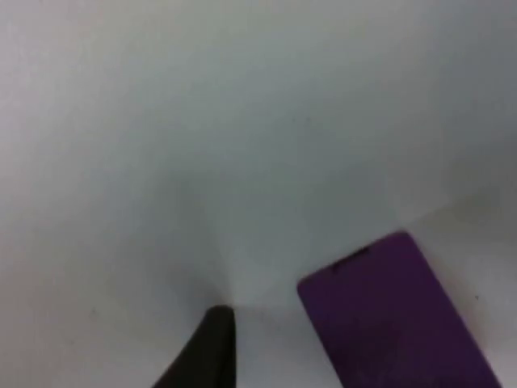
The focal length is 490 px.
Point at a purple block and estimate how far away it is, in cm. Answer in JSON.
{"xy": [388, 316], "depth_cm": 11.0}
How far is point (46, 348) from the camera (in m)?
0.127
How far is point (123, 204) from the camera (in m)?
0.111
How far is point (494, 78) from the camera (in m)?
0.108
